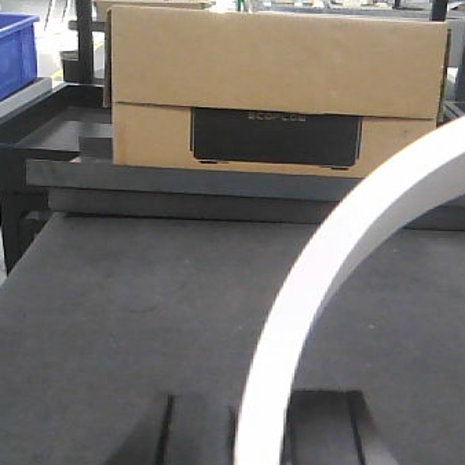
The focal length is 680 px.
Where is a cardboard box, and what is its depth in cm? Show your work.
Position in the image: (223, 91)
Endpoints: (113, 84), (439, 101)
Span in pixels = sqrt((439 - 113)**2 + (101 - 84)**2) = 326 px
Physical span ~ 44.9 cm
Distance = focal length * physical span / span in pixels = 680 * 44.9 / 326 = 93.7 cm
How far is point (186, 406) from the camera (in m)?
0.10
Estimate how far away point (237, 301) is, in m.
0.78
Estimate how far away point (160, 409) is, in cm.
9.8
